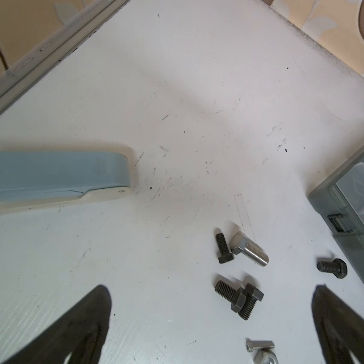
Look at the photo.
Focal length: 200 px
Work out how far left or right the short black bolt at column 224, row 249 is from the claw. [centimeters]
right by 1.7 cm
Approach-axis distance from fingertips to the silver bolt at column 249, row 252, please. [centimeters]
12.5 cm
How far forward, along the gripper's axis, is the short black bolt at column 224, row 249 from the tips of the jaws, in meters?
0.125 m
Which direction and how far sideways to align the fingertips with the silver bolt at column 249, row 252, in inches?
right by 1.9 in
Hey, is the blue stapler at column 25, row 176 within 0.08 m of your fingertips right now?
no
